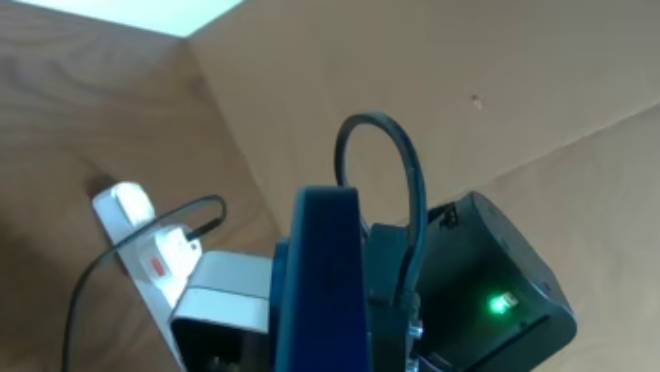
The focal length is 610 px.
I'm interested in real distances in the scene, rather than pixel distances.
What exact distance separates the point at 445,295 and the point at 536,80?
2.294 feet

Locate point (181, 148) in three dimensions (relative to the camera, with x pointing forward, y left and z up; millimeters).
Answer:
(806, 196, 49)

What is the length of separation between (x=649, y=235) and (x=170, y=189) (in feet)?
2.120

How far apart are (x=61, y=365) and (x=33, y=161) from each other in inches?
7.18

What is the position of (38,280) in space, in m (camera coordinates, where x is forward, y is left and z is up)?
(0.464, 0.227, -0.073)

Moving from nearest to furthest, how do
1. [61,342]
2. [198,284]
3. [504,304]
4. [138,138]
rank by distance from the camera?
[198,284] → [504,304] → [61,342] → [138,138]

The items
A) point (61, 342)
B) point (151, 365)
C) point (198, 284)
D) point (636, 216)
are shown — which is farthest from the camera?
point (636, 216)

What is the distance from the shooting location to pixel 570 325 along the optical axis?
9.35 inches

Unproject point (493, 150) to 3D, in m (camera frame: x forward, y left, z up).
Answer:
(0.888, -0.232, 0.050)

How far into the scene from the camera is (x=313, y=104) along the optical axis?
3.093ft

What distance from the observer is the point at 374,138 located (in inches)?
36.35

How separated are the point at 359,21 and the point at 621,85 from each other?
36.9cm

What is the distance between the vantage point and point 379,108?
3.015 feet

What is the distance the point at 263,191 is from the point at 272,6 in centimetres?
28.3

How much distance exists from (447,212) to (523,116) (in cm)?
67.3

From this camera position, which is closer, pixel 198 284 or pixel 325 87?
pixel 198 284

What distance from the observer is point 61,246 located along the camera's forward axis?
1.659 ft

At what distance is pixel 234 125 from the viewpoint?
98.1cm

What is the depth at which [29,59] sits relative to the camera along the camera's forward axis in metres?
0.586

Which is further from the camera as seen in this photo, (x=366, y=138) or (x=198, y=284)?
(x=366, y=138)

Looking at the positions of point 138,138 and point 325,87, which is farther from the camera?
point 325,87

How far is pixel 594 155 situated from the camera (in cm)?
85.6

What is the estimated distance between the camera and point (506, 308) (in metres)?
0.225
